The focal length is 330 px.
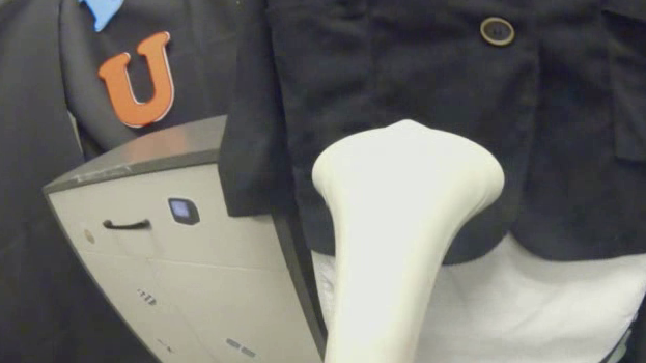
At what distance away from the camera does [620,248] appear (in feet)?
0.678

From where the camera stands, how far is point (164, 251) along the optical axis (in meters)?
0.436

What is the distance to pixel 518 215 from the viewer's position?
233 mm

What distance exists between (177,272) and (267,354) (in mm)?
221

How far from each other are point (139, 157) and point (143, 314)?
415 mm

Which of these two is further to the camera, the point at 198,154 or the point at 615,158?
the point at 198,154

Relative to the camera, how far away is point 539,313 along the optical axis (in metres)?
0.248

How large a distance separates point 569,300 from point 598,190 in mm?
132

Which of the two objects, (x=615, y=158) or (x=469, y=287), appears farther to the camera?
(x=469, y=287)

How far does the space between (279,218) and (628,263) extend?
0.364 meters

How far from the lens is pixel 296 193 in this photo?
0.293m

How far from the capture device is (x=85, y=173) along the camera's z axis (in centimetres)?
43.1

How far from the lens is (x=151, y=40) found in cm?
80.0

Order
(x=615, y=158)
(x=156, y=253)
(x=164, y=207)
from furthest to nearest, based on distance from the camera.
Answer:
(x=156, y=253) → (x=164, y=207) → (x=615, y=158)

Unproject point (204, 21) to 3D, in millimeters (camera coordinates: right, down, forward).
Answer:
(-321, -511, 748)

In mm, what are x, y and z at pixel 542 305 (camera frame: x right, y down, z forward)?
(211, 126, 248)

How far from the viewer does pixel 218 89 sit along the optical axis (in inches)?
32.52

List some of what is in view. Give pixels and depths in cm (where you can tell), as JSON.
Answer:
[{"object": "black jacket", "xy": [415, 60], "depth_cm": 22.5}, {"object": "grey cabinet", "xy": [176, 278], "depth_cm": 46.2}, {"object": "white underlayer", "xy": [539, 309], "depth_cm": 24.9}, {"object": "steamer", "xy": [382, 288]}]
